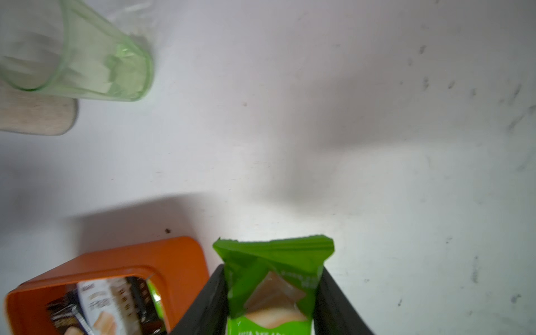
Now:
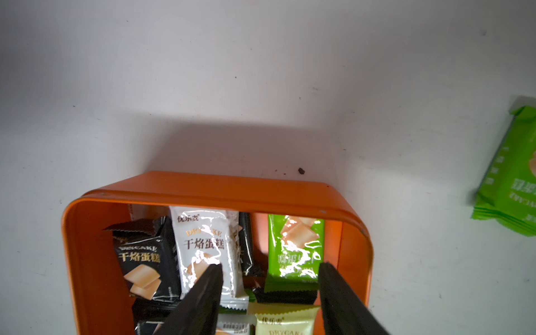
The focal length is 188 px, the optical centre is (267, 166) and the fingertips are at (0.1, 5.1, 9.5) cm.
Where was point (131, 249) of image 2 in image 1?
[58, 318]
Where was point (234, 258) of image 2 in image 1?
[120, 310]
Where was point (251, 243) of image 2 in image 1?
[141, 295]
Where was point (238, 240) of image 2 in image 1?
[129, 294]
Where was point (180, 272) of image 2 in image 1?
[90, 328]
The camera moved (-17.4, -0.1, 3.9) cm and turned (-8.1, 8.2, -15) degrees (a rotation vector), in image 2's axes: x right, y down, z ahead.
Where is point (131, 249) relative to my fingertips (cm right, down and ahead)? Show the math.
Match in image 1: (58, 318)
Lens distortion: small
With the camera's turn undone = (58, 318) rotated by (8.1, -8.2, 15) degrees = (-25, 237)
Shift in x = -25 - 131 = -156 px
Pixels from centre = -25 - 267 = -292 px
Depth = (focal length * move right - pixels from centre * move ahead) / shift = (188 * (-17.4) - (-292) * 3.9) / (-156) = (-3271.2 - (-1138.8)) / (-156) = -2132.4 / (-156) = 13.7 cm
Right of the camera ~ -10.0 cm
Down from the camera ~ 5.7 cm
From the fingertips = (right, down, depth) - fingertips = (-10.0, 5.7, 13.7) - (0.1, 5.1, 9.5) = (-10.1, 0.6, 4.2) cm
Between the fingers? no
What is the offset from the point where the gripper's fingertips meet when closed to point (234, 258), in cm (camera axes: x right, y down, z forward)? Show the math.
Match in image 1: (120, 310)
Lens distortion: small
With the camera's turn undone = (120, 310) rotated by (8.1, -8.2, 15) degrees = (54, 242)
Shift in x = 54 - 234 = -180 px
Pixels from centre = 54 - 267 = -213 px
Depth = (focal length * move right - pixels from centre * move ahead) / shift = (188 * (-17.4) - (-213) * 3.9) / (-180) = (-3271.2 - (-830.7)) / (-180) = -2440.5 / (-180) = 13.6 cm
Right of the camera ~ -2.4 cm
Down from the camera ~ 6.2 cm
From the fingertips = (right, down, depth) - fingertips = (-2.4, 6.2, 13.6) - (0.1, 5.1, 9.5) = (-2.5, 1.1, 4.1) cm
Between the fingers? no
